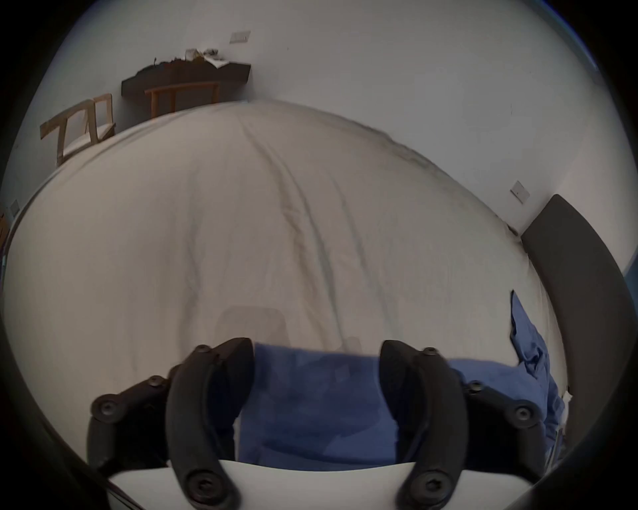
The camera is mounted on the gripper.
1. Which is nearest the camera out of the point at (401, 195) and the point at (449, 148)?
point at (401, 195)
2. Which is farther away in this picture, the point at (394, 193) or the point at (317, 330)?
point at (394, 193)
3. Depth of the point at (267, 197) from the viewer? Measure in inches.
8.5
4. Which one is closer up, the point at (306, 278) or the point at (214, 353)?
point at (214, 353)
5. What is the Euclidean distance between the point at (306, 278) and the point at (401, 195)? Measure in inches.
12.0
